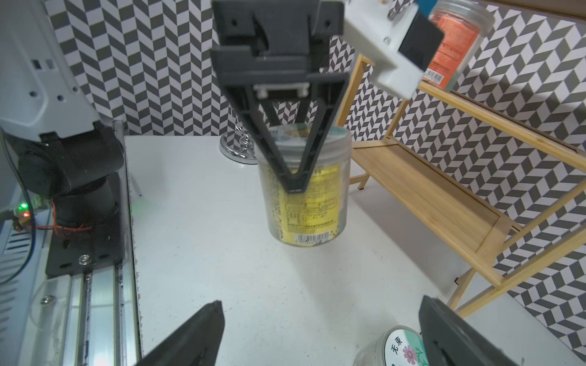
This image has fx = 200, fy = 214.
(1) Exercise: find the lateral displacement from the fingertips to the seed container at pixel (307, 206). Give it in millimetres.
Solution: left by 2
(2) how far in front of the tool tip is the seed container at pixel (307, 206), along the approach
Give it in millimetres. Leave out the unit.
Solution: 77
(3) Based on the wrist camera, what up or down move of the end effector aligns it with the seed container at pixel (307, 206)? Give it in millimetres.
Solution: up by 6
